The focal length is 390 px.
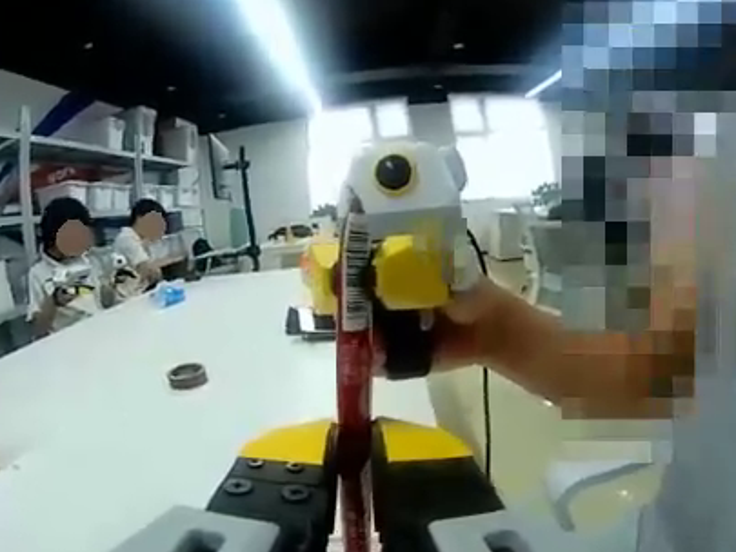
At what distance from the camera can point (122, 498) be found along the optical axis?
33.7 centimetres

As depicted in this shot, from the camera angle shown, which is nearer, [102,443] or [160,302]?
[102,443]

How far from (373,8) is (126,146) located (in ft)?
8.95

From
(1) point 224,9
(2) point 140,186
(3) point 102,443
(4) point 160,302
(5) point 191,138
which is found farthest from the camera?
(5) point 191,138

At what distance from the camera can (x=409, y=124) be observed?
474.8 centimetres

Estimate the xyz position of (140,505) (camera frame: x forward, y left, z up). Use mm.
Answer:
(331, 262, -276)

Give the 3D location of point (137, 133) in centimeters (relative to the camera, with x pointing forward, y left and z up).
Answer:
(317.2, 233.3, 138.8)

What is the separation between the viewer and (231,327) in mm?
1047

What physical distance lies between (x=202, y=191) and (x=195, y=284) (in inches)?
134.66

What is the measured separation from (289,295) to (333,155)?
151.14 inches

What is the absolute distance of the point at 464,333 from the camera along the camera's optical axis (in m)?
0.29

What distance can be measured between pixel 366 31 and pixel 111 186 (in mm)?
2765

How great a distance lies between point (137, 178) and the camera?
124.41 inches

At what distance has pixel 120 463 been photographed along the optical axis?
1.332ft

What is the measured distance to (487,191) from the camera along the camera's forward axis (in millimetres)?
4699

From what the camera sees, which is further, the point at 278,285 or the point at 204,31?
the point at 204,31

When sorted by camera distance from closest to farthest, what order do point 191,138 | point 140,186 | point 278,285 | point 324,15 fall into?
point 278,285 < point 324,15 < point 140,186 < point 191,138

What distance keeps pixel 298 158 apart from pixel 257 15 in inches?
103.49

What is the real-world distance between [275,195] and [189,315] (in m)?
3.95

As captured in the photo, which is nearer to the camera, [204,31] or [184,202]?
[204,31]

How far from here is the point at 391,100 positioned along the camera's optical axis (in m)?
4.83

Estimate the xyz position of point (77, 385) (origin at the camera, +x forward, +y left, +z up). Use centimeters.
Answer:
(63.9, 63.1, -25.6)

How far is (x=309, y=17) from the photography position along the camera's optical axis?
270.3cm
